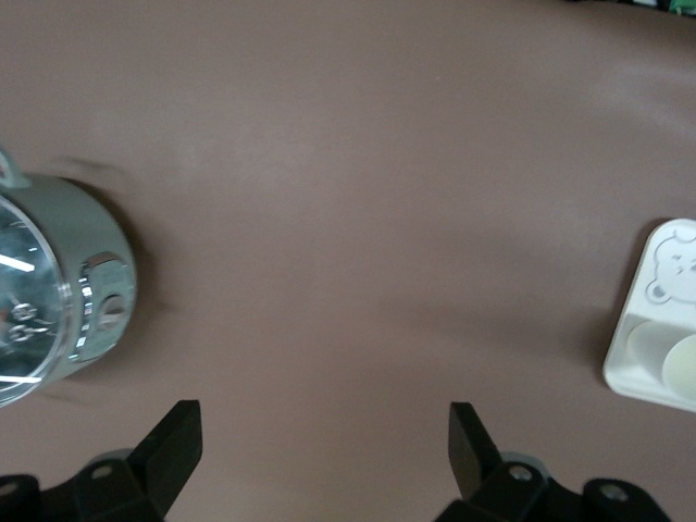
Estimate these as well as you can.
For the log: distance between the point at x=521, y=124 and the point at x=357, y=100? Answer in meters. 0.192 m
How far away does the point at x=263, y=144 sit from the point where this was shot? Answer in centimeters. 50.4 cm
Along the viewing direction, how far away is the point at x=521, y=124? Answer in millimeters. 485 mm
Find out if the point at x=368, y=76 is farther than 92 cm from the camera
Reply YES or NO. NO
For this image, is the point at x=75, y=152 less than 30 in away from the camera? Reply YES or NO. YES
